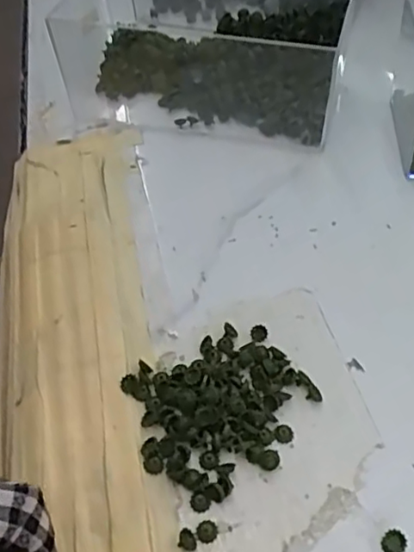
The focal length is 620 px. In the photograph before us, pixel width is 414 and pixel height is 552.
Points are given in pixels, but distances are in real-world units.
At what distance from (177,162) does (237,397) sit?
0.562 feet

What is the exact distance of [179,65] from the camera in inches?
16.96

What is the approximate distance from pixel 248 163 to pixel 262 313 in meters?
0.115

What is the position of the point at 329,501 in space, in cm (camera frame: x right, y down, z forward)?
(4.9, 8.9, 25.0)

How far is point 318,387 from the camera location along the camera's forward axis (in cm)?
28.1

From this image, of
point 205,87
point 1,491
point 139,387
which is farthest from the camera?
point 205,87

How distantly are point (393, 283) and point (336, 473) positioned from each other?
4.26 inches

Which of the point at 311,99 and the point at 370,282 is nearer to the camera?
the point at 370,282

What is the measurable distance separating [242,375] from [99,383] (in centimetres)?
6.4

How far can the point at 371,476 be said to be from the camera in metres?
0.256

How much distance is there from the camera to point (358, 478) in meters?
0.255

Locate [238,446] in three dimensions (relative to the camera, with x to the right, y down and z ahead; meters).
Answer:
(0.013, 0.071, 0.262)

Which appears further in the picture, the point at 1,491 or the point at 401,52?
the point at 401,52

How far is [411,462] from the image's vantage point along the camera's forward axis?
10.20 inches

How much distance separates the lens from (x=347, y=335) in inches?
11.79

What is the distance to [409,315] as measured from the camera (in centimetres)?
30.7

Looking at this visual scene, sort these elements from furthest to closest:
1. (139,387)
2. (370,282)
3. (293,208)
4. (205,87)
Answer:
(205,87) > (293,208) > (370,282) > (139,387)

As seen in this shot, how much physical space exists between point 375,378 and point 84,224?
0.578ft

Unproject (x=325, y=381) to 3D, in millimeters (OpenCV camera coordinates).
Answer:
(54, 47, 283)

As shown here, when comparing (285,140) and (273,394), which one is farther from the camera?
(285,140)

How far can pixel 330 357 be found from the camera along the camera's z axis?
291 mm

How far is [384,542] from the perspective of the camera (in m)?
0.236

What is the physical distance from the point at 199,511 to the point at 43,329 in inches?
4.40
